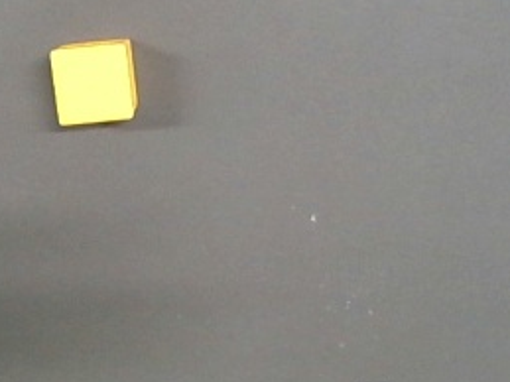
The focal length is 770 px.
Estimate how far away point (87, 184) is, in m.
0.559
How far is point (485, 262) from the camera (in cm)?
56.8
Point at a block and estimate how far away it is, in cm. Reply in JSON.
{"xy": [93, 71], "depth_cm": 49.6}
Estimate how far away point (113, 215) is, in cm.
56.3
